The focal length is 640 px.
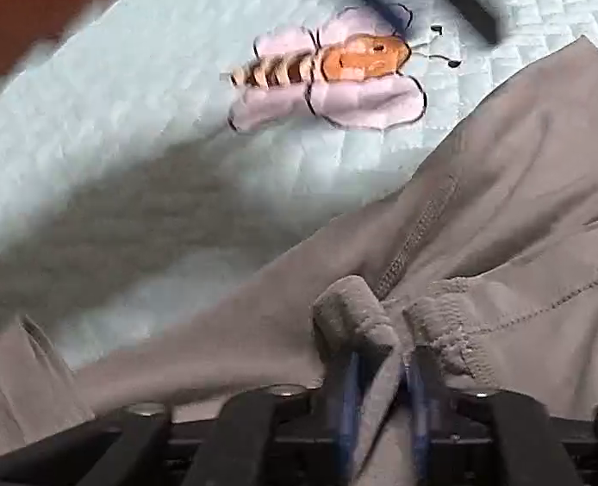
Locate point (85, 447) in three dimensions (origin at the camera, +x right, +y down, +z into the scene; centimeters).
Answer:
(-2.9, 2.7, 8.0)

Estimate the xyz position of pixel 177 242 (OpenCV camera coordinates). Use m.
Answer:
(-0.044, 0.000, 0.229)

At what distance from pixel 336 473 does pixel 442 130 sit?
18.6cm

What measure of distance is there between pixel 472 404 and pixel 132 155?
229 mm

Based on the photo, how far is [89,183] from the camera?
0.277 metres

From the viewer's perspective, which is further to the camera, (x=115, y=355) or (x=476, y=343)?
(x=115, y=355)

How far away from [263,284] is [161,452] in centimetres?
10.5

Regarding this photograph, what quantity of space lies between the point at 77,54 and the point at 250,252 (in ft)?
0.907

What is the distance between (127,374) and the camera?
0.157m

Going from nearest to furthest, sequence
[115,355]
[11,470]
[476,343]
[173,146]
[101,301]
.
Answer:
[11,470], [476,343], [115,355], [101,301], [173,146]

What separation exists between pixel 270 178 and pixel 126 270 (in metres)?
0.065

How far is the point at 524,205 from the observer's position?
0.181 metres

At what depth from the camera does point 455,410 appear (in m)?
0.095

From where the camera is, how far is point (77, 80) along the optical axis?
1.237 ft

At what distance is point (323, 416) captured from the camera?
9.6 cm

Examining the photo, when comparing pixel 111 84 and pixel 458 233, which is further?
pixel 111 84

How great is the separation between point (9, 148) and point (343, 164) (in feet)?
0.649

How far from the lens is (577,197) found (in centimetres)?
17.8

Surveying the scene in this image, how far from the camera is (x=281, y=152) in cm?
26.0

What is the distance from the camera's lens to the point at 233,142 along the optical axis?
27.5 cm

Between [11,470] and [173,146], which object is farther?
[173,146]

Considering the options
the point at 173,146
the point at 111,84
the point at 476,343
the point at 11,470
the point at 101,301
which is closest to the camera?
the point at 11,470

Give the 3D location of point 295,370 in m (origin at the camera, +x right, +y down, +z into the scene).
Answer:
(-0.001, 0.030, 0.148)
